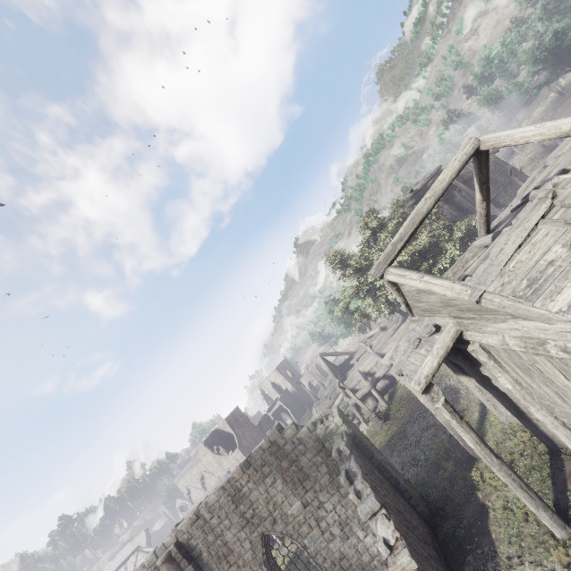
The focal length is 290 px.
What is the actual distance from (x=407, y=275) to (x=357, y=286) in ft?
42.3

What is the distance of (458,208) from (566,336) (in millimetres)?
27416

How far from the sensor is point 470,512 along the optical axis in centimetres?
1086

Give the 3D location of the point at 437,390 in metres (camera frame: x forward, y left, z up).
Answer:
(8.68, -4.62, -3.19)

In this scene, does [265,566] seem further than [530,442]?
Yes

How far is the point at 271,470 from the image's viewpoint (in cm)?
1320

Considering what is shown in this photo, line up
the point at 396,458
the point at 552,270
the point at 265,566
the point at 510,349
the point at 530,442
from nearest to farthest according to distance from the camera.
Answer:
the point at 552,270 → the point at 510,349 → the point at 530,442 → the point at 265,566 → the point at 396,458

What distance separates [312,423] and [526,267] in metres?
10.9

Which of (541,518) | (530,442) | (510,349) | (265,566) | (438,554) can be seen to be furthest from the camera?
(265,566)

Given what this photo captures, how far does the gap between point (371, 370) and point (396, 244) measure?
65.8 feet

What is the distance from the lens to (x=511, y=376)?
814cm

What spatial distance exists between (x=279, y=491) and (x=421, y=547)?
602cm

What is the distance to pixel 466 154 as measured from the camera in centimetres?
862

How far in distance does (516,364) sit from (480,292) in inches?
120

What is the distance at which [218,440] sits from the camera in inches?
1796

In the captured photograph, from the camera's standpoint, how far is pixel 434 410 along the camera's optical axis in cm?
1270

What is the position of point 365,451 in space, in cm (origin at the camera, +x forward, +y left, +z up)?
(1247, -351, -723)

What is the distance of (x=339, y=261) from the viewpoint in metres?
23.2

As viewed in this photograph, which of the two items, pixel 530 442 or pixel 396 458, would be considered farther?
pixel 396 458

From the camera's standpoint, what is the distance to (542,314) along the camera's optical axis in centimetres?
496

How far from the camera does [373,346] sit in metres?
28.7

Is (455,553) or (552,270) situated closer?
(552,270)

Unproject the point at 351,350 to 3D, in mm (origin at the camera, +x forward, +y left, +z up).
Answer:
(63351, -14655, -14365)
